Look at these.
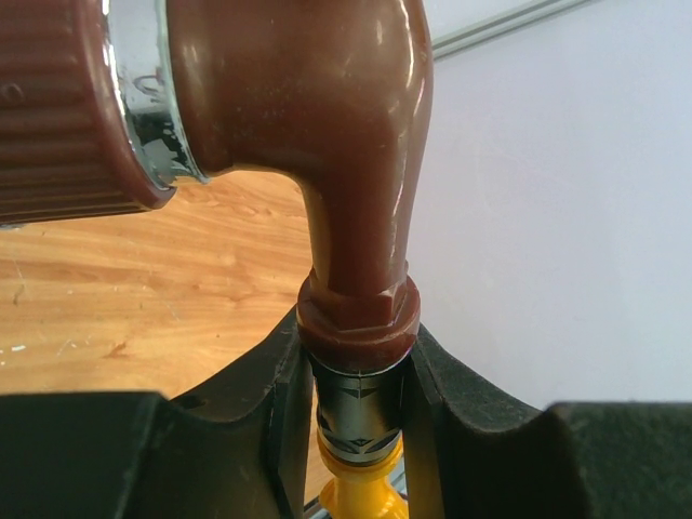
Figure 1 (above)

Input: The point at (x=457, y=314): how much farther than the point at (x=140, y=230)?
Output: Approximately 16.2 inches.
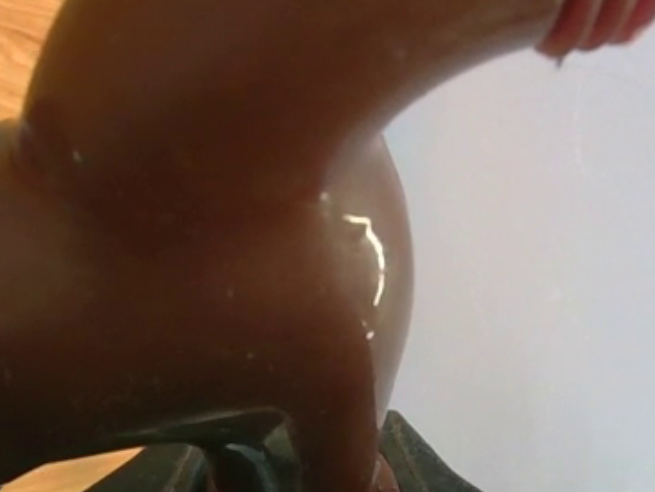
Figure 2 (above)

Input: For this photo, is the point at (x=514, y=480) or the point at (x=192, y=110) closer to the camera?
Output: The point at (x=192, y=110).
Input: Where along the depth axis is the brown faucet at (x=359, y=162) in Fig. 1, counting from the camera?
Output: Approximately 2.8 inches.
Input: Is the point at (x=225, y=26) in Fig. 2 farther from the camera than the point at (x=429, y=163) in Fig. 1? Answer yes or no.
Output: No.
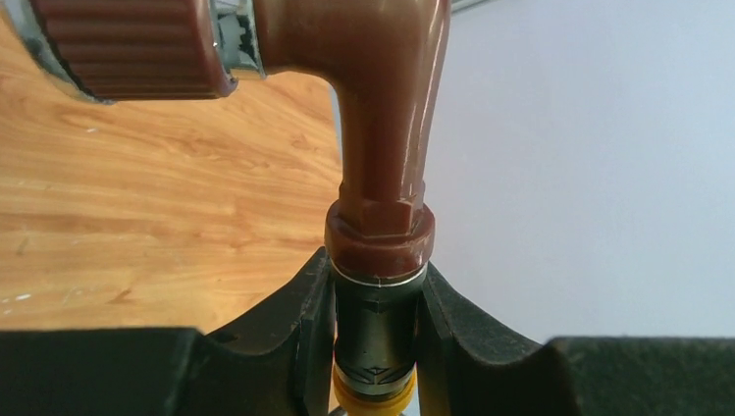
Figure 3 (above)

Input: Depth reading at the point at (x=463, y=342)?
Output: Approximately 2.9 inches.
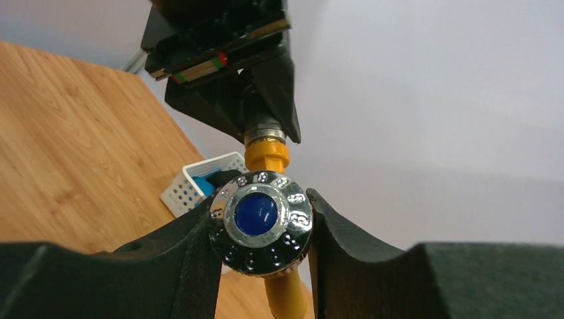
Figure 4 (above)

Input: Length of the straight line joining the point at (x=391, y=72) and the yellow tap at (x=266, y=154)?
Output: Approximately 24.7 inches.
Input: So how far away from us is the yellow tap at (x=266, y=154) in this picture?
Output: Approximately 6.5 inches.
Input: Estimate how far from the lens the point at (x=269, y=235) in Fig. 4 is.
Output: Approximately 3.8 inches.
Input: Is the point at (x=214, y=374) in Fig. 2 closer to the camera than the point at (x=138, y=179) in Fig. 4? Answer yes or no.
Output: Yes.
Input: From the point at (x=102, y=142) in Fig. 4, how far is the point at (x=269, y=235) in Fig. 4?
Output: Approximately 20.9 inches.
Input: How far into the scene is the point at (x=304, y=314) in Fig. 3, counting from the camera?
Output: Approximately 3.6 inches.
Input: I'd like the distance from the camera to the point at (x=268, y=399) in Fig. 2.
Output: Approximately 3.2 inches.
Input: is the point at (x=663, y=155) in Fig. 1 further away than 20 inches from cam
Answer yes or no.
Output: Yes.
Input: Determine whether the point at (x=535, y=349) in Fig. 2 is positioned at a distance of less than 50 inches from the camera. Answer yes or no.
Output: Yes.
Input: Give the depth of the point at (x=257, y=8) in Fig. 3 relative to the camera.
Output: Approximately 2.5 inches.
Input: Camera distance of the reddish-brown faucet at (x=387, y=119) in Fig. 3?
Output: Approximately 2.8 inches.
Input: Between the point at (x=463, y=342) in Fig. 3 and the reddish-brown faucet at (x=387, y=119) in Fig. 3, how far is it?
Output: Approximately 1.6 inches.
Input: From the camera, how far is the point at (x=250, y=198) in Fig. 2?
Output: Approximately 2.9 inches.
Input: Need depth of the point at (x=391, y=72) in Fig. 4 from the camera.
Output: Approximately 27.1 inches.
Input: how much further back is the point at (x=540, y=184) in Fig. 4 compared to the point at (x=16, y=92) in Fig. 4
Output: Approximately 7.9 inches.
